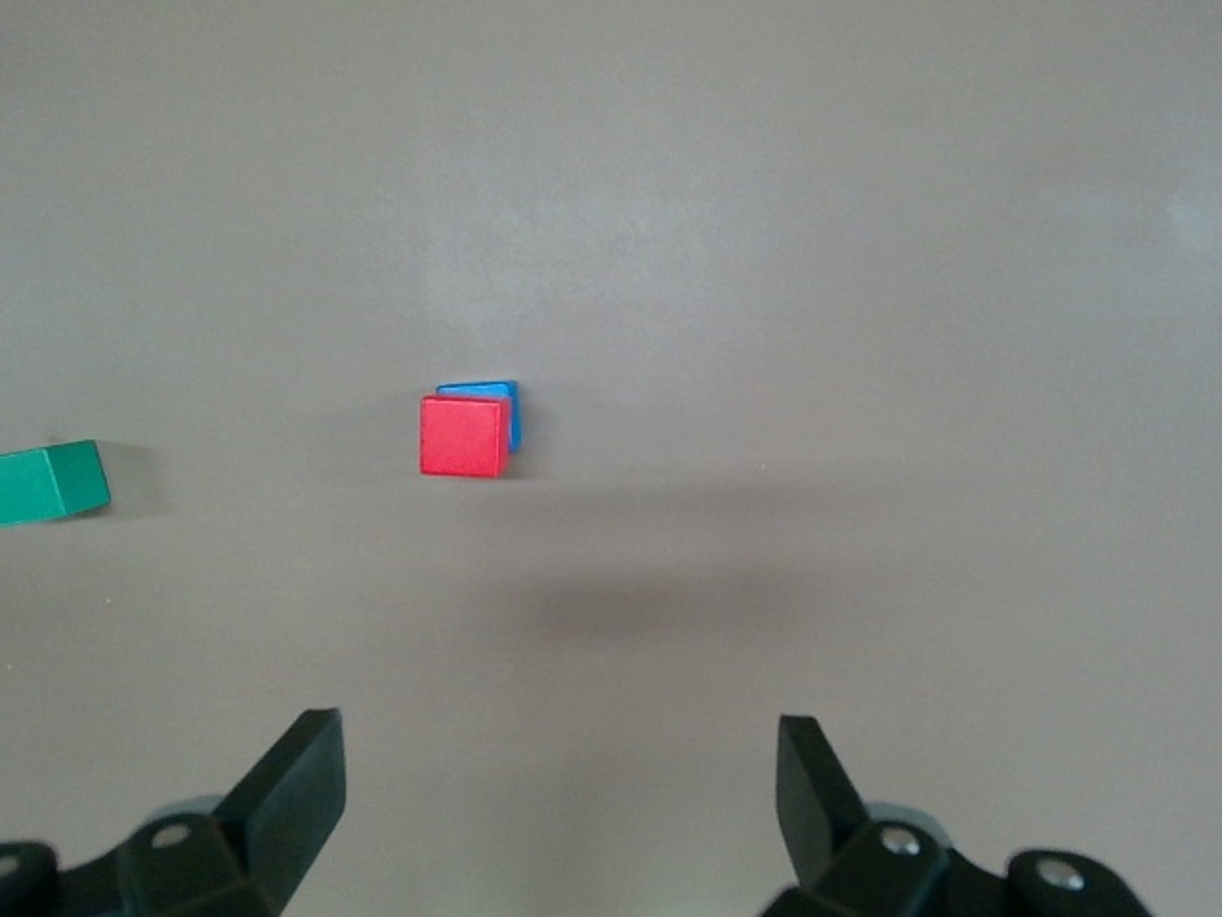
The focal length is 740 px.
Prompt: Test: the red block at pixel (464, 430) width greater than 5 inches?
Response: No

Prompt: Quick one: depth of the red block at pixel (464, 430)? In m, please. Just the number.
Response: 0.454

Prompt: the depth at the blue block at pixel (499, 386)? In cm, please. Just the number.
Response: 50.3

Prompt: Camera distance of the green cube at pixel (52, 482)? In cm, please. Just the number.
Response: 50.8

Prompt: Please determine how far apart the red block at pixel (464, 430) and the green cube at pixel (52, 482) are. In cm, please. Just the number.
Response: 30.5

